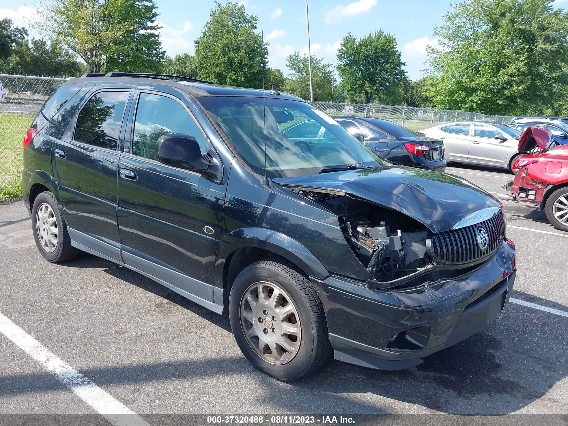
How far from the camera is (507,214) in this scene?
836 centimetres

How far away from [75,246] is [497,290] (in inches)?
154

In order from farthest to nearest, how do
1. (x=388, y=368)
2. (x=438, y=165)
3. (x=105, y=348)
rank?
(x=438, y=165) > (x=105, y=348) > (x=388, y=368)

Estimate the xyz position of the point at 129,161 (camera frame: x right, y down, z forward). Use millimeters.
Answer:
(-1276, -428, 3760)

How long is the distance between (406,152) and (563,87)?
39339 millimetres

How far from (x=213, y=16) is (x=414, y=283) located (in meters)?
16.7

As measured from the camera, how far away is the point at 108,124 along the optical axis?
4090 millimetres

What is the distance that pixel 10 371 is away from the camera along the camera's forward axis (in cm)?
308

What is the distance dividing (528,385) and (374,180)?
172cm

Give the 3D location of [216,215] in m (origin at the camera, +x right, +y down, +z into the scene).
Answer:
(-0.47, 0.02, 3.15)

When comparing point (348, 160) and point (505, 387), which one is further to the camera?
point (348, 160)

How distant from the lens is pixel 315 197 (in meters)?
2.86

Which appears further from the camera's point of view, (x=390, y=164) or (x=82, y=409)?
(x=390, y=164)

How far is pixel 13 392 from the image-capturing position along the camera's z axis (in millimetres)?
2855

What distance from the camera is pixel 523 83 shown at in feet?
120

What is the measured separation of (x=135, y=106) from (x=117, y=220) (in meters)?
0.99

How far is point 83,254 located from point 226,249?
298cm

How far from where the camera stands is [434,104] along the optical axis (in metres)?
45.2

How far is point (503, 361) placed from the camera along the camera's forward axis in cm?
332

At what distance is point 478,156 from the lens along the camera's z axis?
1455cm

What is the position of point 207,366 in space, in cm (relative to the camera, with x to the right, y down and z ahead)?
(-54, 108, 319)

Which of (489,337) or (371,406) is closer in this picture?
(371,406)

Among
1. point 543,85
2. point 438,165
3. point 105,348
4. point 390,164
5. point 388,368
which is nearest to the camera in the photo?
point 388,368
